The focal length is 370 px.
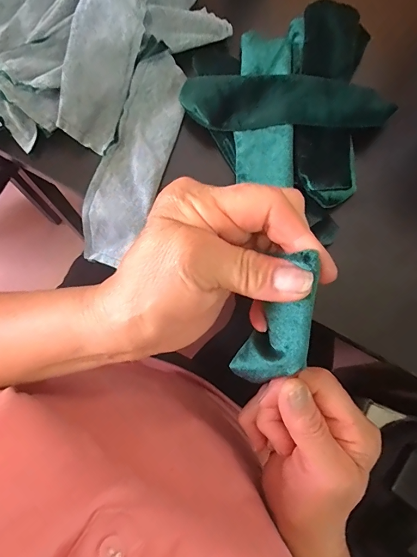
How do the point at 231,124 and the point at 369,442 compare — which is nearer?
the point at 369,442

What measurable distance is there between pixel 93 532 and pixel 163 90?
311mm

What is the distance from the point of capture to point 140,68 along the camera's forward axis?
11.74 inches

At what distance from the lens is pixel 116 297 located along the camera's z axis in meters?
0.190

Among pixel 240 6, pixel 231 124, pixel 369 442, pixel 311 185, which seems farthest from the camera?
pixel 240 6

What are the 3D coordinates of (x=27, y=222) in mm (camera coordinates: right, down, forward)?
(-528, -163, 1085)

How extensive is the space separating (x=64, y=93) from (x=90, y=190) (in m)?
0.073

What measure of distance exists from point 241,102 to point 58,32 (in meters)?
0.149

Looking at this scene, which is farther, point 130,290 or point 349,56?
point 349,56

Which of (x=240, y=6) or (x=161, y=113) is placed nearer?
(x=161, y=113)

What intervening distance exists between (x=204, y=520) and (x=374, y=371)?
0.391m

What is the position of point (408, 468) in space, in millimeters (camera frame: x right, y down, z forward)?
(266, 253, 495)

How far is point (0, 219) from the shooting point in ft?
3.440

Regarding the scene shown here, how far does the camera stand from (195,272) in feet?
0.559

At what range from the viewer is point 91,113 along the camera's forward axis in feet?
0.968

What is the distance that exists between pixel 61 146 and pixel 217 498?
0.955 feet

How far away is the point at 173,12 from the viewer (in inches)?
11.86

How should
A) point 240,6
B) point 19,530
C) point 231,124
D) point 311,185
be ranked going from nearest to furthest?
point 19,530 → point 311,185 → point 231,124 → point 240,6

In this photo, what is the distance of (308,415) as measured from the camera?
0.225 metres

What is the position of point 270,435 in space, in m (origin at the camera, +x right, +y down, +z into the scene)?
(0.043, 0.107, 0.254)

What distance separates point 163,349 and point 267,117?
0.200 m

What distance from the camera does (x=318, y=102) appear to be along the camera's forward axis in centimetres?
28.9

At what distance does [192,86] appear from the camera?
0.296 metres
